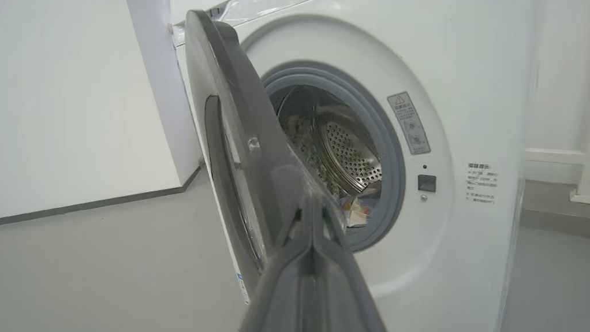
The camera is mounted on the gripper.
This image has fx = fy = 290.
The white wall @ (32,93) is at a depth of 1511 millimeters.
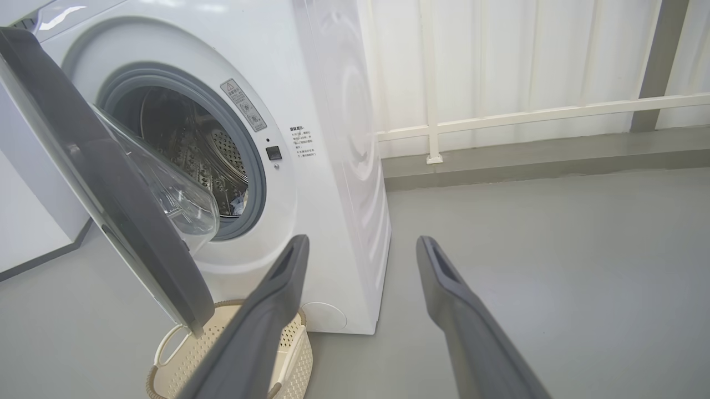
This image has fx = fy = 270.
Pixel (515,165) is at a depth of 1113 millimeters.
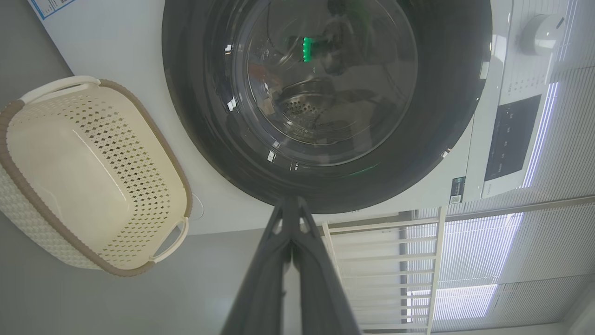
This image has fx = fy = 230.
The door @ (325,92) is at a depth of 410 millimeters.
